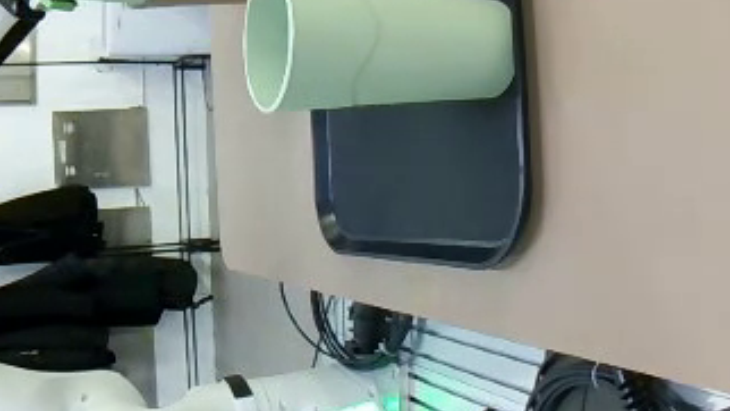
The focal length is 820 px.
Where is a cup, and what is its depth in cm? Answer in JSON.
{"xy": [334, 39], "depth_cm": 44.1}
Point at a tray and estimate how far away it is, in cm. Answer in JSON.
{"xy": [420, 182], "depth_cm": 63.4}
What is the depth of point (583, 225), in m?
0.456
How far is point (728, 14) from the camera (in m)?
0.337
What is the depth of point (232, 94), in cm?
107.9
